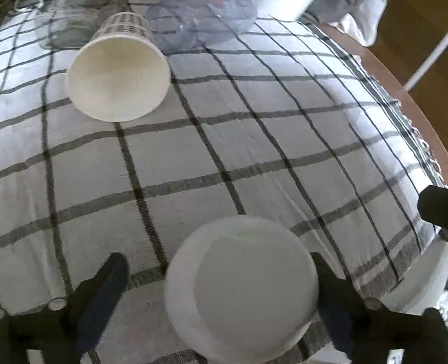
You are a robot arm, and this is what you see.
> What's the range from the camera to the spot at pixel (181, 190)?
6.2 inches.
> Estimate how far from the lens the checked tablecloth at (178, 159) is.
6.6 inches.
> Depth to the plain white cup at (241, 289), please.
3.0 inches.
> Could you tell me how far apart the patterned paper cup at (118, 75) and the plain white cup at (241, 289) really are?
5.9 inches.
